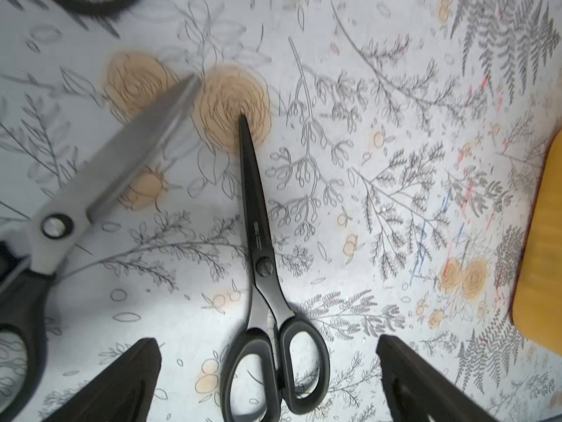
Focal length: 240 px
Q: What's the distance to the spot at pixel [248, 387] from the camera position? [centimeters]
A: 14.4 centimeters
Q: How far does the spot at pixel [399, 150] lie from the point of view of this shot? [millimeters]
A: 171 millimeters
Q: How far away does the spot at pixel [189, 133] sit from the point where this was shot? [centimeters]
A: 10.9 centimeters
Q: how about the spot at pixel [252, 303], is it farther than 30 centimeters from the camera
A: No
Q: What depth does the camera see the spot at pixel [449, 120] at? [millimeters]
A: 190 millimeters
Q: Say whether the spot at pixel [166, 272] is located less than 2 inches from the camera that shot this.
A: No
